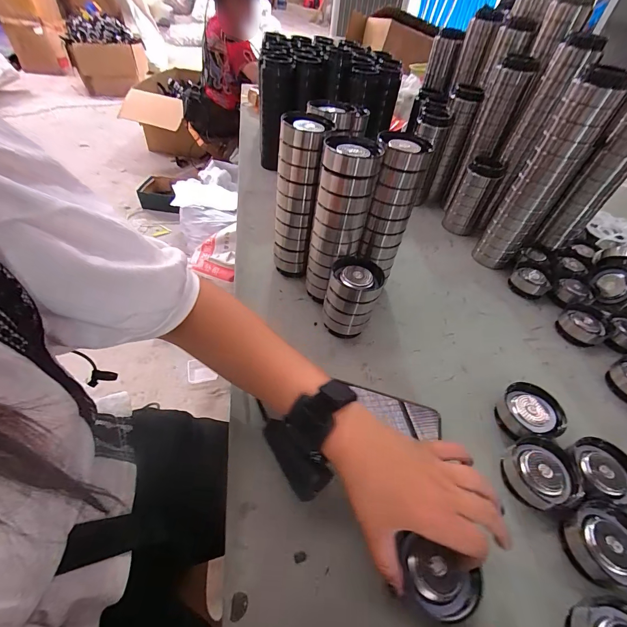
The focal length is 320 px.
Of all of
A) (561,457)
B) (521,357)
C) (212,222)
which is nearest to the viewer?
(561,457)

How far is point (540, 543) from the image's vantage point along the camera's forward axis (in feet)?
0.984

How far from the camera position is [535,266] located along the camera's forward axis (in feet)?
1.760

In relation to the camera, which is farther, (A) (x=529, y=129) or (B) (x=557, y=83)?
(A) (x=529, y=129)

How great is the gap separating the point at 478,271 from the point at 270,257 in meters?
0.370

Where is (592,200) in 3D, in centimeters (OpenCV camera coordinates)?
(44.7, -18.1, 51.3)

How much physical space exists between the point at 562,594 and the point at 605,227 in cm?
65.6

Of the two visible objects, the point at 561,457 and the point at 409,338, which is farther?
the point at 409,338

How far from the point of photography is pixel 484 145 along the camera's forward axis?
23.74 inches

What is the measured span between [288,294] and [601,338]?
0.449 m

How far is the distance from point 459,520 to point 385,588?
93 millimetres

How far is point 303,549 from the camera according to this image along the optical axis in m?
0.275

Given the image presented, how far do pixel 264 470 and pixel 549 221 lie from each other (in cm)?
61.3

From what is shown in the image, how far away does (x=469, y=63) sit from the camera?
659 mm

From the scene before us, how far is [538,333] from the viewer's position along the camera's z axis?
48.1 centimetres

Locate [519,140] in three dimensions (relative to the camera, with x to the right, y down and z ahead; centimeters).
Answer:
(35.7, -30.0, 55.5)

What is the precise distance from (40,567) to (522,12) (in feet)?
2.994

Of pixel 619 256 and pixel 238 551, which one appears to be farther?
pixel 619 256

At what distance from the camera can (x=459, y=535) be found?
22.7 cm

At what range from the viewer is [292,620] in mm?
247

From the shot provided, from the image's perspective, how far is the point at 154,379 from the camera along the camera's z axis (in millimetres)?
1082

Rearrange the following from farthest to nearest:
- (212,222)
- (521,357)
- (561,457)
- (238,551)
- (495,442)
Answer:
(212,222), (521,357), (495,442), (561,457), (238,551)

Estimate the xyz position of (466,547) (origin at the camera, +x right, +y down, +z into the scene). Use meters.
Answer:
(0.109, 0.166, 0.228)
